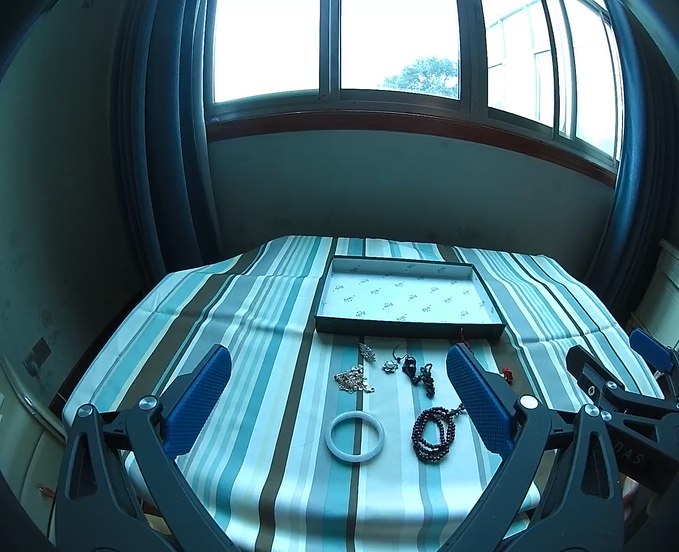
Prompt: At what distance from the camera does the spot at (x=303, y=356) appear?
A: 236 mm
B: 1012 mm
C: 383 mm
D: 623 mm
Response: C

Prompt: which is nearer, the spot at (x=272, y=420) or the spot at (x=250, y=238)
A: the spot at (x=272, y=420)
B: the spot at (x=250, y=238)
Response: A

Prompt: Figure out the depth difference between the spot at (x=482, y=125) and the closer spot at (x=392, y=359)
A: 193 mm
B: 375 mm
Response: B

